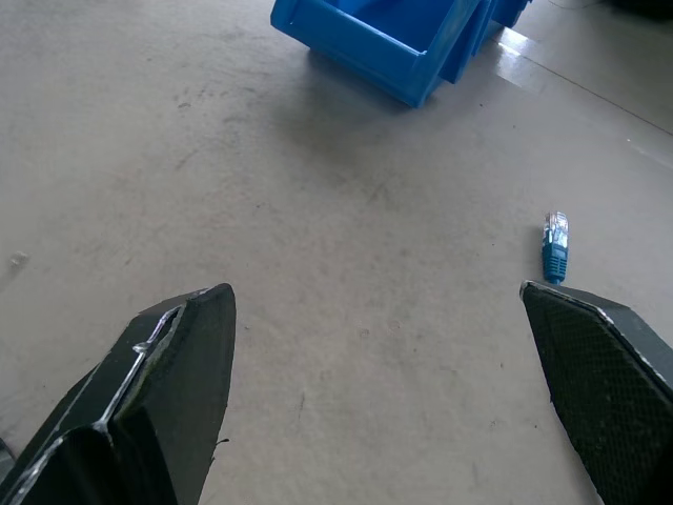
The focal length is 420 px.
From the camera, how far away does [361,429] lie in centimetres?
19.1

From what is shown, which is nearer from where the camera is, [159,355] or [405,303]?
[159,355]

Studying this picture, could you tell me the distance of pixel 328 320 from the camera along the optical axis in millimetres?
215

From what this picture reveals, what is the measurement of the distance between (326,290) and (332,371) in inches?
1.70

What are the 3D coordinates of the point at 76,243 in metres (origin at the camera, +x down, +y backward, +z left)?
(-0.006, -0.227, 0.140)

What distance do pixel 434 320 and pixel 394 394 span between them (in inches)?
1.79

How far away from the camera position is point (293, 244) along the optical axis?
0.770 feet

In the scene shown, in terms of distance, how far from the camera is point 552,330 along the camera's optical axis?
86mm

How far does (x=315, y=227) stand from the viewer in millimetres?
241

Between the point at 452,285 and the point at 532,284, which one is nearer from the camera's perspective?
the point at 532,284

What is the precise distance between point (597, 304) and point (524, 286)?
2.6cm

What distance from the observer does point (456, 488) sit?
0.179 m

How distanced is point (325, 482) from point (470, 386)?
3.23 inches

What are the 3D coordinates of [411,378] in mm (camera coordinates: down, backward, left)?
(61, -204, -40)

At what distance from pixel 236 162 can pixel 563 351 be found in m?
0.222

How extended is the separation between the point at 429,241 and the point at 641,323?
6.96 inches

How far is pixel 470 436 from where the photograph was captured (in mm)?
190

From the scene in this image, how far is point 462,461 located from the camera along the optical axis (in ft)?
0.607

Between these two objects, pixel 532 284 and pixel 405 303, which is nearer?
pixel 532 284

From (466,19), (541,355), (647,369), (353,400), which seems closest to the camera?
(647,369)

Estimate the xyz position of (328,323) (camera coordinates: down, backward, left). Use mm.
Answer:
(36, -214, 1)

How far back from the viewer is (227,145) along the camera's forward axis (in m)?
0.268

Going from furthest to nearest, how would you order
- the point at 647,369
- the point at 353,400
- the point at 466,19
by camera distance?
the point at 466,19, the point at 353,400, the point at 647,369
